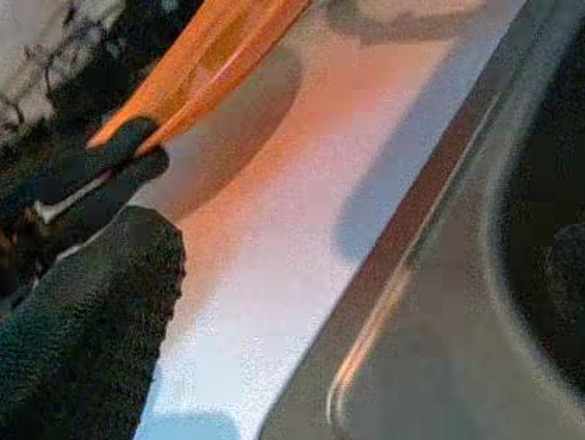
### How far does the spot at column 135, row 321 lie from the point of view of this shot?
0.081 m.

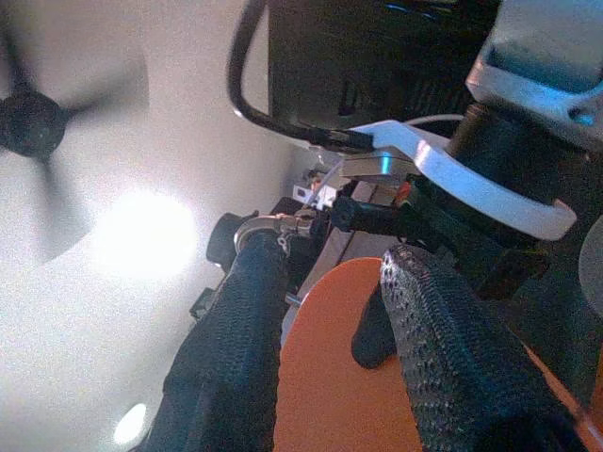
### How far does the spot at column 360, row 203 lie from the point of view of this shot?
0.151 m.

